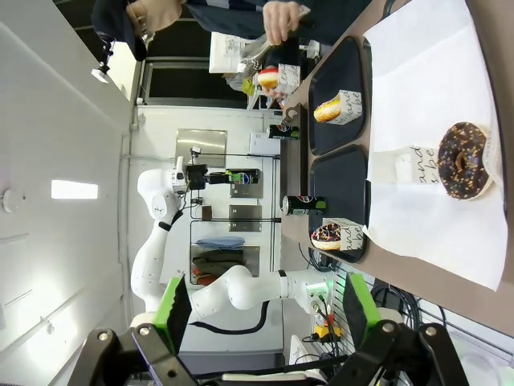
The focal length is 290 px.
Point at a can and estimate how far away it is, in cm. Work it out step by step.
Pixel: (293, 204)
Endpoints: (282, 205), (326, 205)
Span in pixels = 326 - 282 = 44 px
Real span ≈ 12.5 cm
Depth = focal length * real span / span in pixels = 290 * 12.5 / 44 = 82.4 cm
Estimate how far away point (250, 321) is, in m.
4.05
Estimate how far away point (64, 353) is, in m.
2.24
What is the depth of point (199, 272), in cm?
402.0
